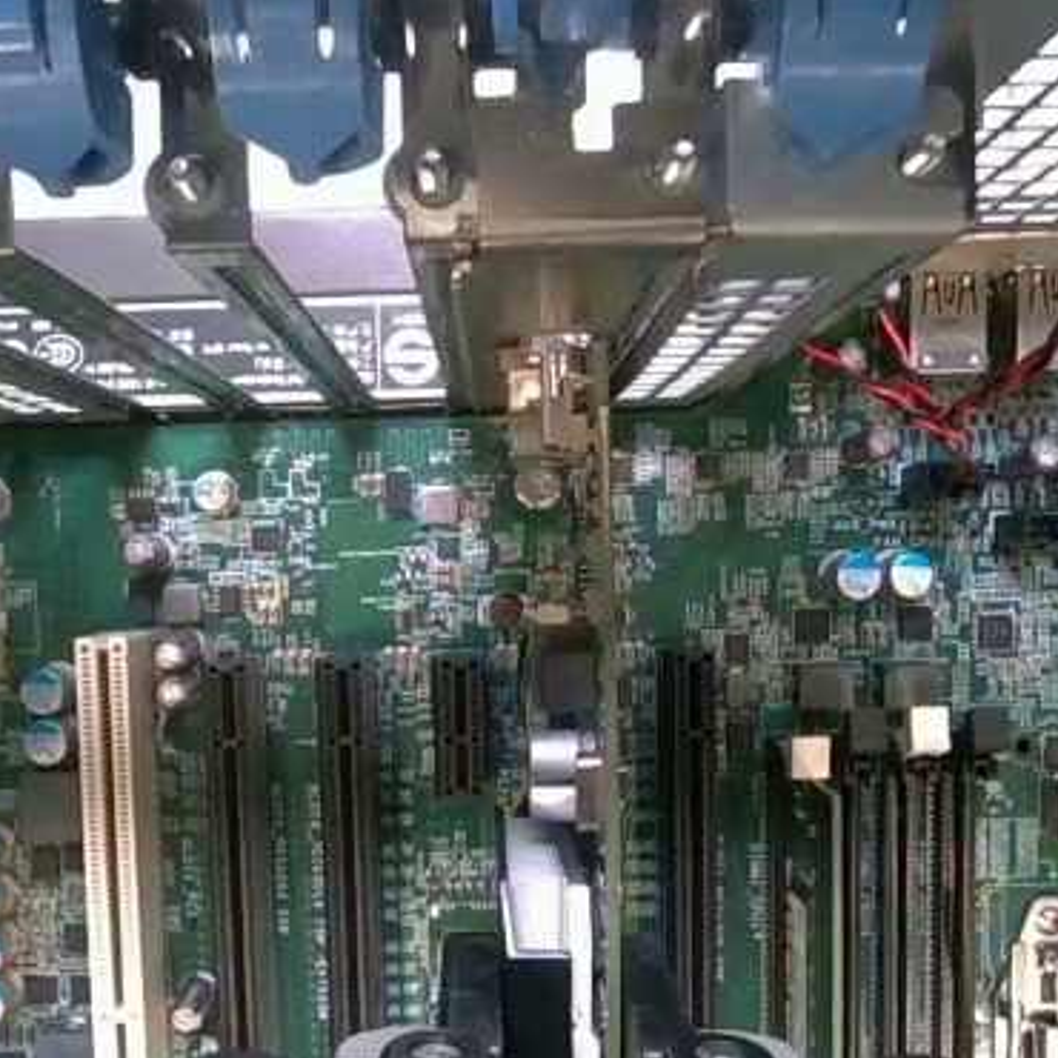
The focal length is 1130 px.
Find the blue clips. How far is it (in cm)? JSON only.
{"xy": [287, 55], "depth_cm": 7.8}
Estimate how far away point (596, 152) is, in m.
0.094
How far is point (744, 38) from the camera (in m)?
0.088
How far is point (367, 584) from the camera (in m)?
0.203
